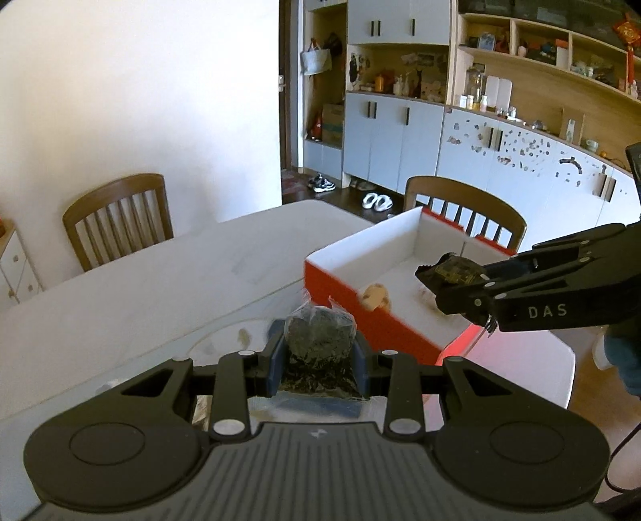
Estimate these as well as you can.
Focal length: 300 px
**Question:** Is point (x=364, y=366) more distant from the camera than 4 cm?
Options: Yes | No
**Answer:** Yes

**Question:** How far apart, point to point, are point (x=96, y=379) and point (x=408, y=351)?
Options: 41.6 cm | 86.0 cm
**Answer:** 41.6 cm

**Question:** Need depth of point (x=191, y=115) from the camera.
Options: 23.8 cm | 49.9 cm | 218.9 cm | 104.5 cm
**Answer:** 104.5 cm

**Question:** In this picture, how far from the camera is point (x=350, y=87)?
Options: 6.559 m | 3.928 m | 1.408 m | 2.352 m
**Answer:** 2.352 m

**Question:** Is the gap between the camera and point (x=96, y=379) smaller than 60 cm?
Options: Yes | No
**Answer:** Yes

